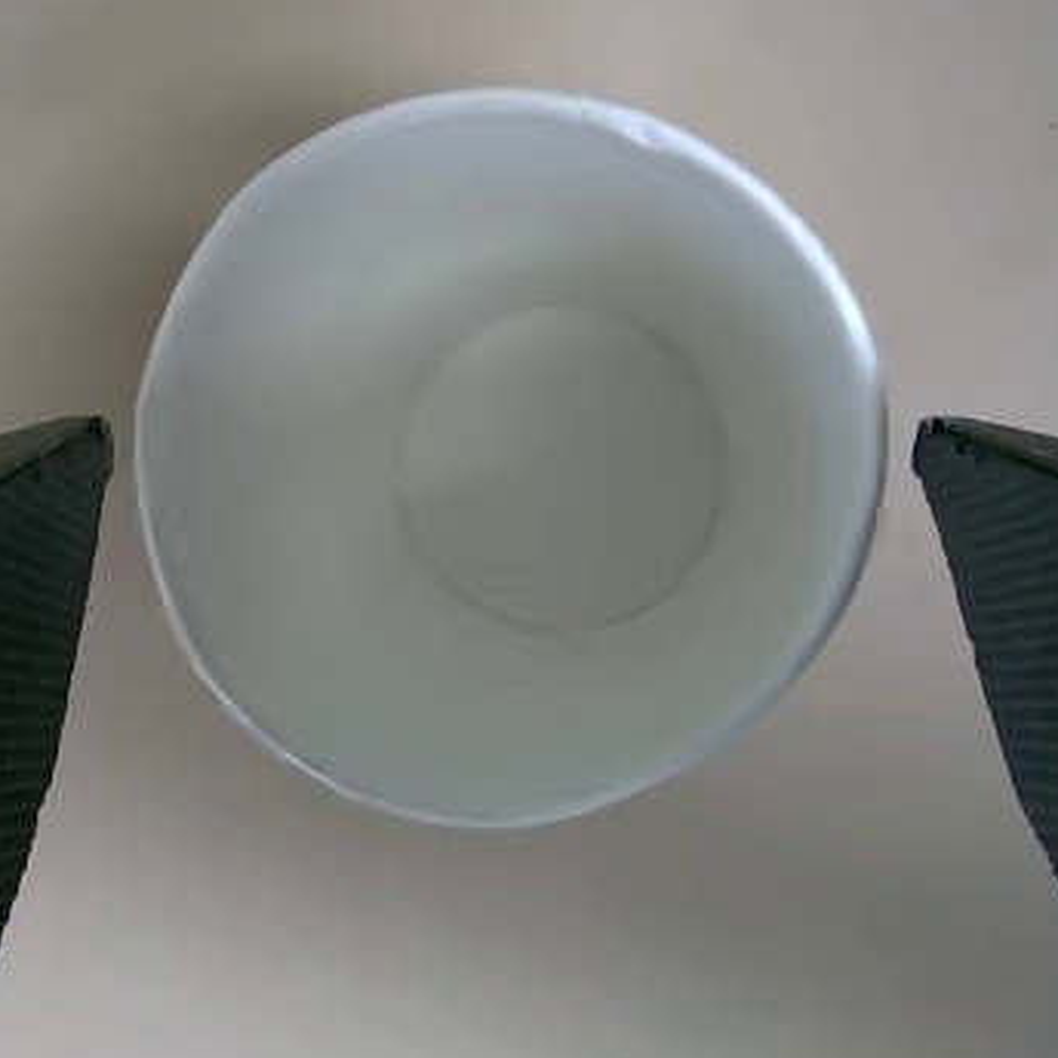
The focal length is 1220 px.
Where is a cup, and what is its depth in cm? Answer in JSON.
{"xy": [512, 444], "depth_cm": 20.5}
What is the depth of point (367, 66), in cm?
22.4
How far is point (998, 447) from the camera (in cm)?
9.3
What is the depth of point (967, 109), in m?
0.20
